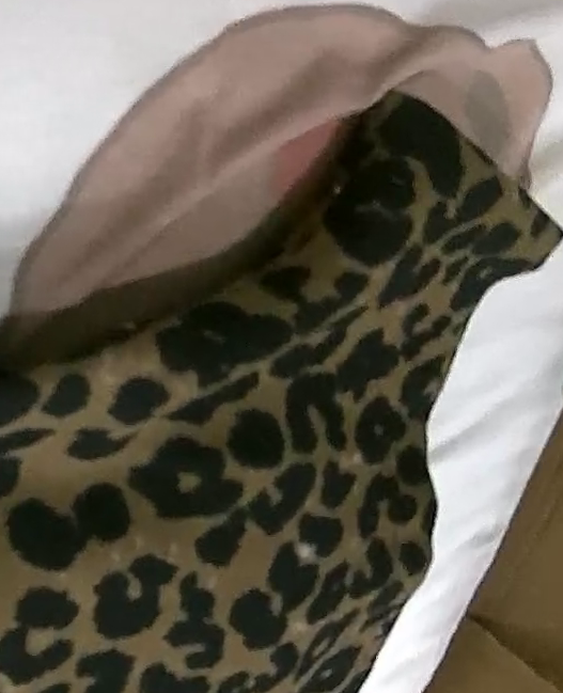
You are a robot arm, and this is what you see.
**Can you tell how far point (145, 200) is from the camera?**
17.2 cm

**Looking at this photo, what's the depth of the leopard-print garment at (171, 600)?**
17.9 cm

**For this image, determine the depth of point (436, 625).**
39.2 cm

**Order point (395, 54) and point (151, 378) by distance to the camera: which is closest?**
point (151, 378)

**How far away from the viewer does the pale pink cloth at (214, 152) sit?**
17.9 cm

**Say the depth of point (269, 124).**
18.4 cm

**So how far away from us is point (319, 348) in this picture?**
19.9 cm

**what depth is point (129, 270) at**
17.5 cm

